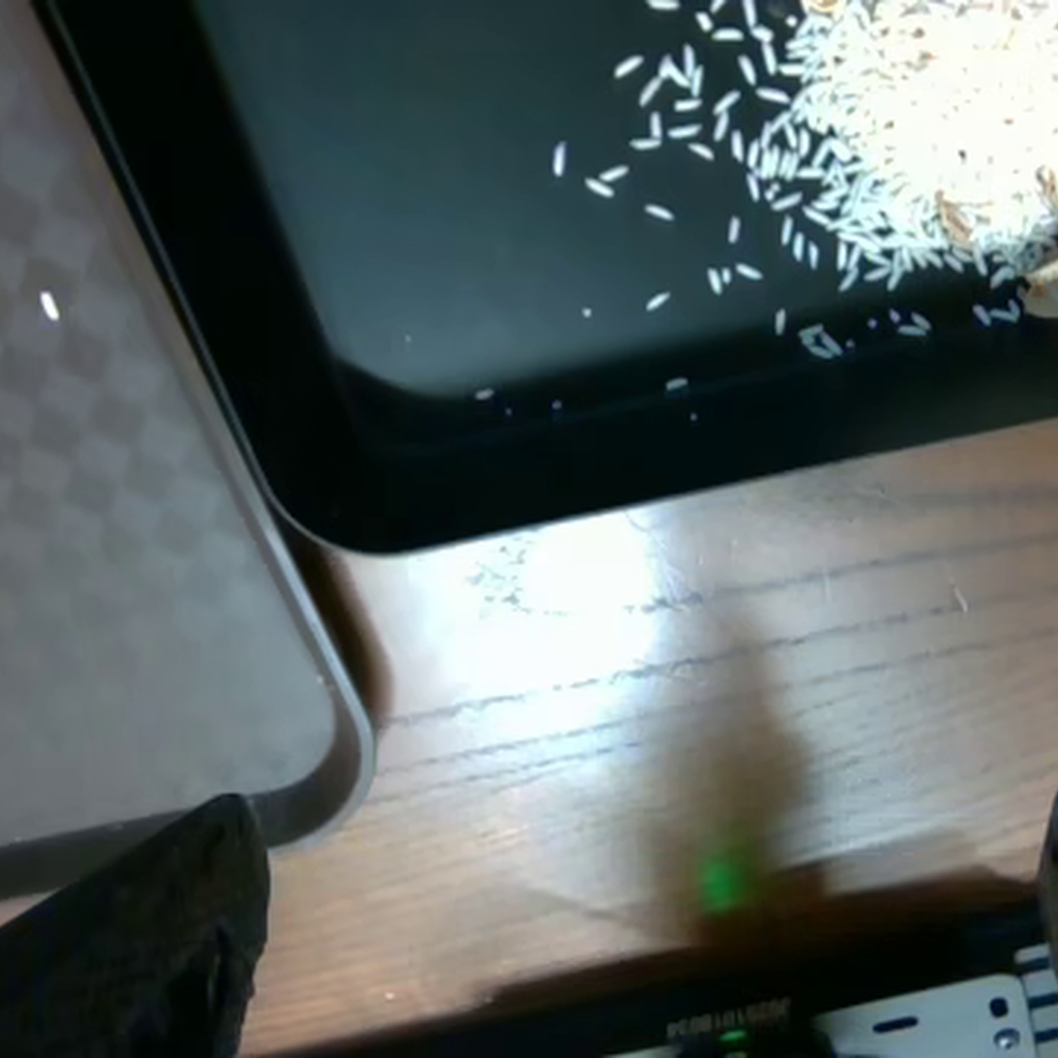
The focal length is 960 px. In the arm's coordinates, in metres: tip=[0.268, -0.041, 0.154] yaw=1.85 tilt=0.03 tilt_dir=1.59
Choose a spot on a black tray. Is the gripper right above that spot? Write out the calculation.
Black tray: at (404, 101)
Going straight down, the gripper lands at: (617, 385)
Gap right in the picture: about -0.047 m
Gap up in the picture: about 0.067 m
Picture right, in the arm's axes = (cos(yaw), sin(yaw)) = (cos(1.85), sin(1.85)) = (-0.276, 0.961)
Picture up, in the arm's axes = (-sin(yaw), cos(yaw)) = (-0.961, -0.276)
Move = gap right * picture right + gap up * picture up = -0.047 * (-0.276, 0.961) + 0.067 * (-0.961, -0.276) = (-0.051, -0.064) m
New position = tip + move = (0.268, -0.041) + (-0.051, -0.064) = (0.217, -0.105) m
Distance to move = sqrt((-0.051)^2 + (-0.064)^2) = 0.082 m
Lined up (within 0.02 m)? 0.082 >= 0.02, so no
